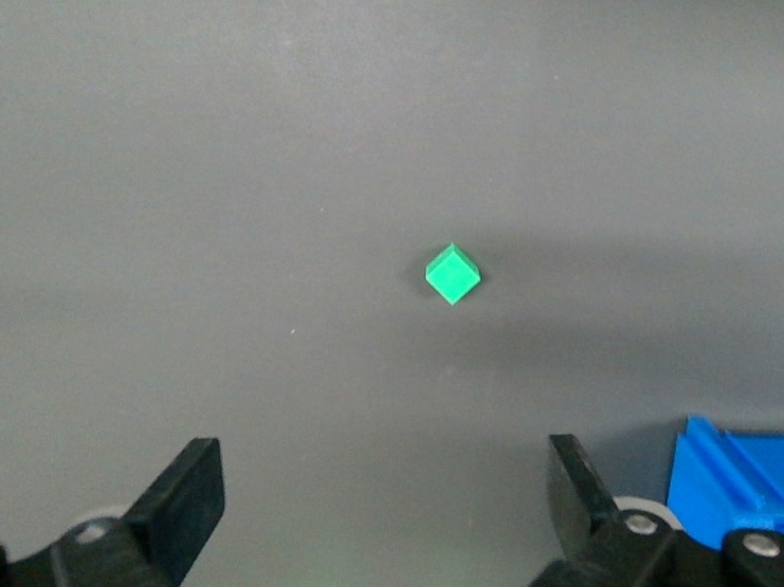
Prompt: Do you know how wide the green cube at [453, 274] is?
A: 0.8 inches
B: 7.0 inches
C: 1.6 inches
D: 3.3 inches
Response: C

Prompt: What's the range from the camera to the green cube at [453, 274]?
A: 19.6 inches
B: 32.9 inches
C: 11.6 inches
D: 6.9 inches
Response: A

